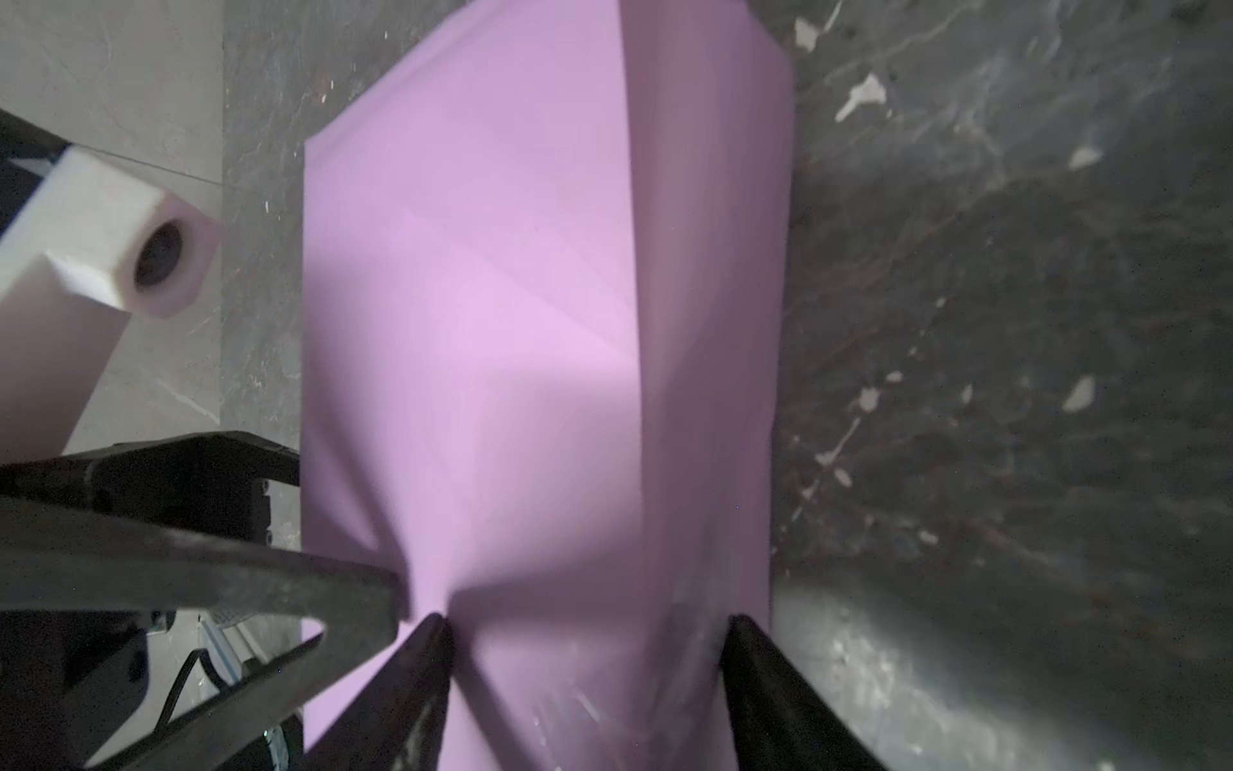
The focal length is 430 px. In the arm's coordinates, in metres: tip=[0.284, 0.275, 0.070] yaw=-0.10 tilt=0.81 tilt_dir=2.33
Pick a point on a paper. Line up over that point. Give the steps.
Paper: pixel (500, 301)
Spot straight below the gripper: (586, 632)
Offset right in the image: about -0.002 m
Offset up in the image: about 0.065 m
Image right, in the arm's axes = (cos(yaw), sin(yaw)) = (cos(-0.10), sin(-0.10)) = (0.995, -0.100)
Image up, in the arm's axes = (-sin(yaw), cos(yaw)) = (0.100, 0.995)
Move = offset right * image right + offset up * image up = -0.002 * (0.995, -0.100) + 0.065 * (0.100, 0.995) = (0.005, 0.065) m
New position = tip + move = (0.284, 0.275) + (0.005, 0.065) = (0.289, 0.340) m
Length of the move = sqrt(0.005^2 + 0.065^2) = 0.065 m
Already lined up (within 0.02 m)? 0.065 >= 0.02, so no
